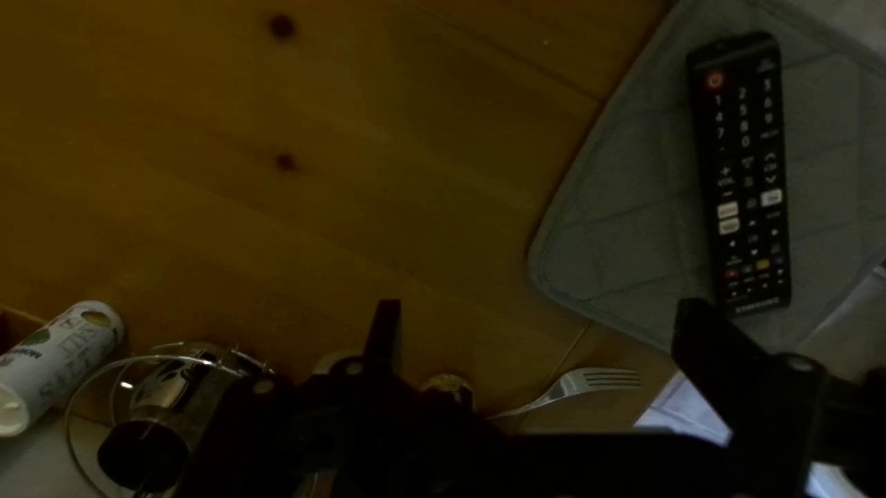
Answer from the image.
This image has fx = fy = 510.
Which is farther away in this picture, the remote at [744, 173] or the grey mat at [623, 235]? Answer in a sentence. Answer: Comparing how far the remote at [744, 173] and the grey mat at [623, 235] are from the camera, the farther is the grey mat.
Longest visible extent of the remote at [744, 173]? Roughly is fine. Answer in a sentence. Answer: The longest side of the remote at [744, 173] is approximately 16 centimeters.
Estimate the remote at [744, 173]'s real width, not how big it looks in the image. Roughly is fine. Tell me briefly. Answer: For the remote at [744, 173], the width is 4 centimeters.
